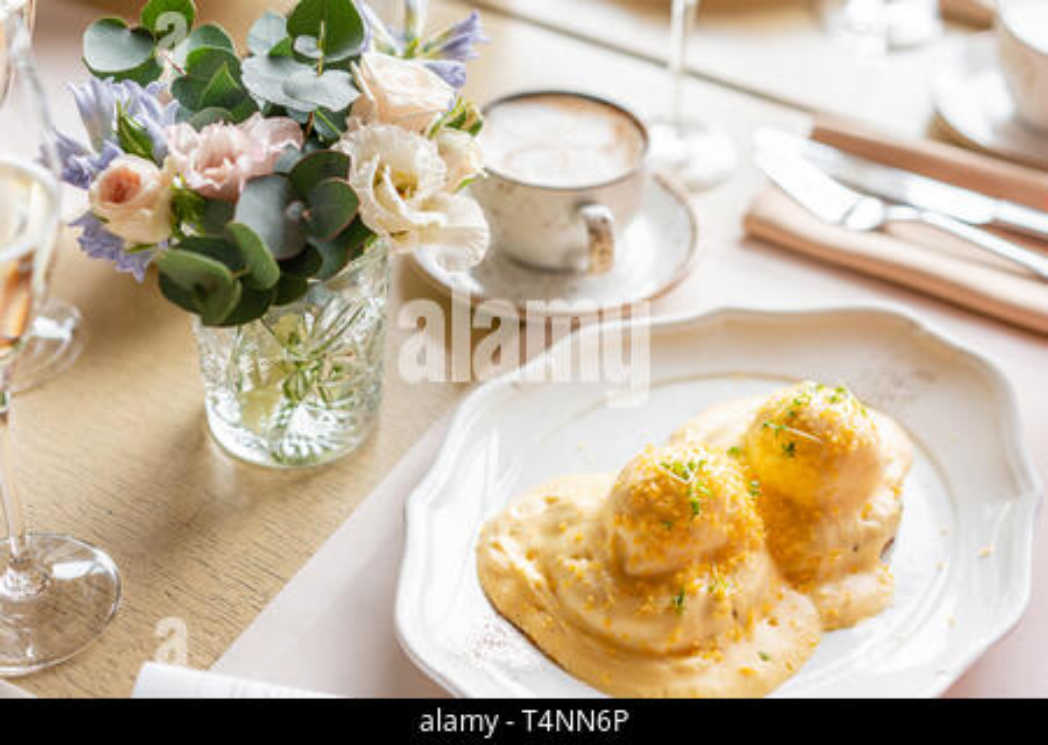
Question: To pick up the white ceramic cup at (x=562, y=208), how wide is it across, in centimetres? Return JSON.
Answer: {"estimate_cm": 9.4}

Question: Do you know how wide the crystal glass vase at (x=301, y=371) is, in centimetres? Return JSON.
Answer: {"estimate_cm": 9.3}

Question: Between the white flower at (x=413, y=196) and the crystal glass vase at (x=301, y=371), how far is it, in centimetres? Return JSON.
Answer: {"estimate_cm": 12.2}

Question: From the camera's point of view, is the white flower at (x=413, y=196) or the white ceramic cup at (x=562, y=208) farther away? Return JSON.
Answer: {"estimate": "white ceramic cup"}

